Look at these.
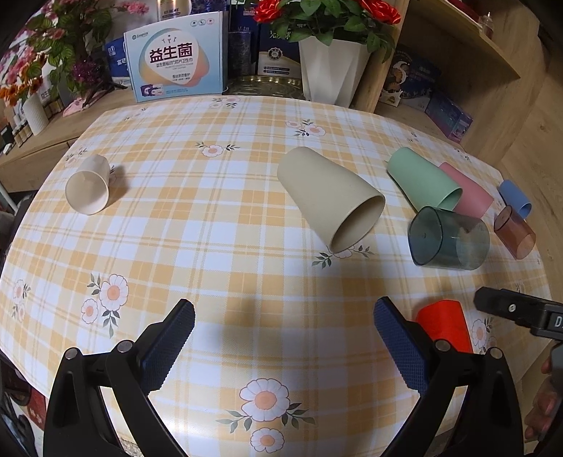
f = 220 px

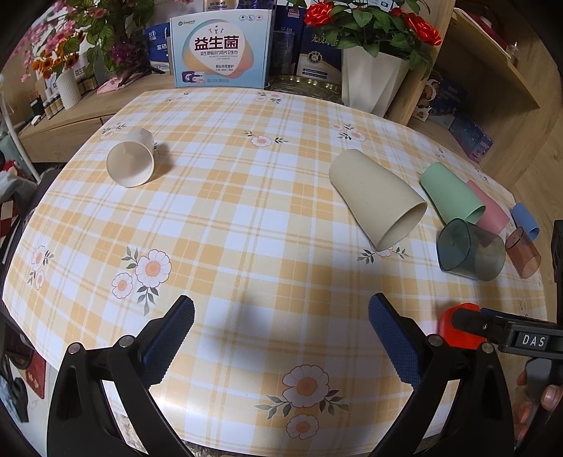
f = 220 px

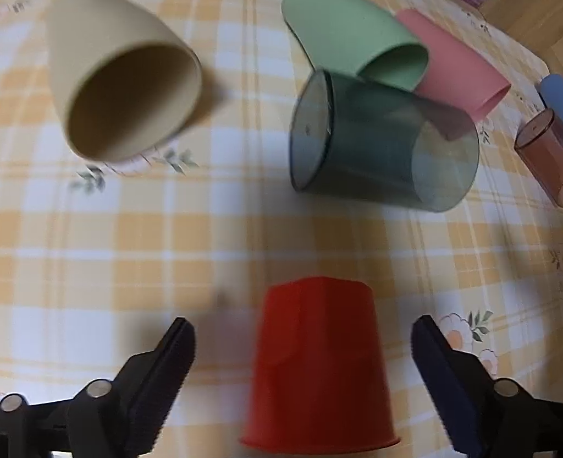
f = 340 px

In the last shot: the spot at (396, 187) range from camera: 16.6cm
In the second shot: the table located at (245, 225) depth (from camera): 21.9cm
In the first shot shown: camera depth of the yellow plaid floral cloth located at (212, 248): 21.2cm
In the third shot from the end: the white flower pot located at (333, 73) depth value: 38.6cm
